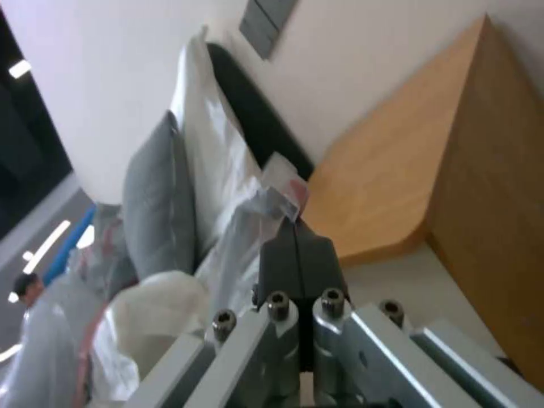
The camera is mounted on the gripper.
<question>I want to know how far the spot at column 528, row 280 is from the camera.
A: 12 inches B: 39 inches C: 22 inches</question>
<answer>A</answer>
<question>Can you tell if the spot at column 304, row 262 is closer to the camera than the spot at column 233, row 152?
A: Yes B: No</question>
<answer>A</answer>
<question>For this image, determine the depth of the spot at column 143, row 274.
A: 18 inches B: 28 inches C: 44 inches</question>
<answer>B</answer>
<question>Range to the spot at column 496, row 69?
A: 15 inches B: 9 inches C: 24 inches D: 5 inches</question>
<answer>A</answer>
